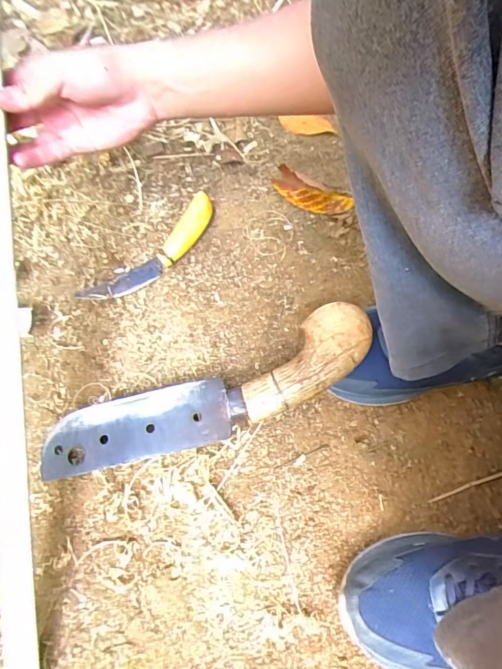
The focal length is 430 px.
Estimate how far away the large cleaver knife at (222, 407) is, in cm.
45.9
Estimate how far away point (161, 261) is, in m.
0.549
